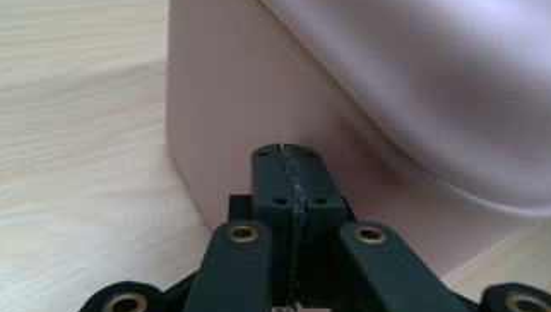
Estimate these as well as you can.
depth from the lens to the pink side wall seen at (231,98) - 14 cm
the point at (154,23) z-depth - 31 cm
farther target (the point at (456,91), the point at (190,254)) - the point at (190,254)
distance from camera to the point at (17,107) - 21 cm
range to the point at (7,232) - 17 cm
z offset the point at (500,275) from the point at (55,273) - 6 cm
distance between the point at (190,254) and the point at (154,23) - 21 cm
